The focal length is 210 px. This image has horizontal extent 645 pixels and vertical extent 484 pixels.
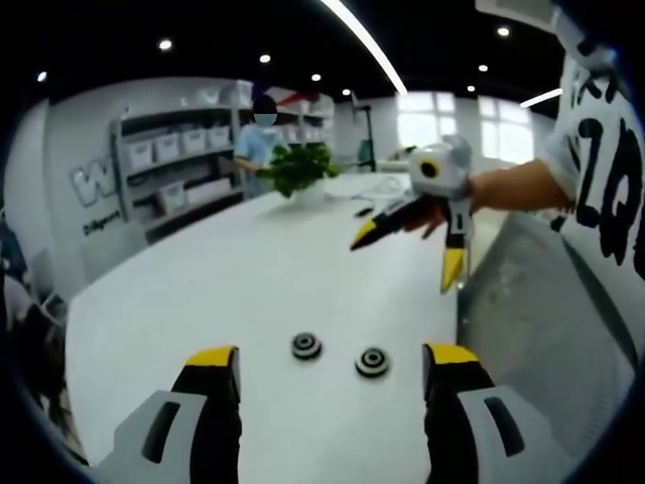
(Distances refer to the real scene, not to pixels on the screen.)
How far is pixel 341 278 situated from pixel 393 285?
10.7cm

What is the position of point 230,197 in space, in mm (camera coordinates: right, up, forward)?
(-1382, 721, 2738)

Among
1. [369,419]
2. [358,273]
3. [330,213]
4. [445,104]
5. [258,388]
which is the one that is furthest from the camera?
[445,104]

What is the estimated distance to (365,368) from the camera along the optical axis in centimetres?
22.6

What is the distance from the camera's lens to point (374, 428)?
0.544 ft

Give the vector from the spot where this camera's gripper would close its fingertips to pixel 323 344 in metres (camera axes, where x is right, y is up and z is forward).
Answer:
(-0.012, -0.079, 0.172)

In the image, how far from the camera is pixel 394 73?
2.80 metres

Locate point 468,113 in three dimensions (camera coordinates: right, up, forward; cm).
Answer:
(302.9, 293.2, 324.1)

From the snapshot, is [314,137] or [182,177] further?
[314,137]

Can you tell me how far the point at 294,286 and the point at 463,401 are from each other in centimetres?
39.1

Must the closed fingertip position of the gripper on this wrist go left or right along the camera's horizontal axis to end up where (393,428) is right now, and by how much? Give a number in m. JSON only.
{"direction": "right", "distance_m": 0.066}

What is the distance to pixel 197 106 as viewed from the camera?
155.8 cm

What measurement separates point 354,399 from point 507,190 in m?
0.36

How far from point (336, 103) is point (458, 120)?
2859 mm

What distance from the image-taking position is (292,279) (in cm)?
44.9

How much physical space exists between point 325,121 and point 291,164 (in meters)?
3.83

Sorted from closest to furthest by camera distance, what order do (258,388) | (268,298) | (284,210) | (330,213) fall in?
(258,388) < (268,298) < (330,213) < (284,210)

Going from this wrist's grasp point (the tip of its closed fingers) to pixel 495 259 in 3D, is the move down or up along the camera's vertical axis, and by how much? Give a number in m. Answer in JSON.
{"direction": "up", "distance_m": 0.040}

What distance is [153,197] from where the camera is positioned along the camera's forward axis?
1865mm

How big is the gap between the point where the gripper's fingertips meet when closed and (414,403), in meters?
0.17

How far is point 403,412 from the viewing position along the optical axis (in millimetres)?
176

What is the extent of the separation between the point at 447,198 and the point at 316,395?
29.1cm

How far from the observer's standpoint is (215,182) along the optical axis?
7.478 feet

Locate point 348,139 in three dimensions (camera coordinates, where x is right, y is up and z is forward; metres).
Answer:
(0.451, 2.509, 4.499)

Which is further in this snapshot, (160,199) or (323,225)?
(160,199)

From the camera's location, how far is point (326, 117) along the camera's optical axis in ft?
12.76

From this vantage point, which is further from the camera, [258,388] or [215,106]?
[215,106]
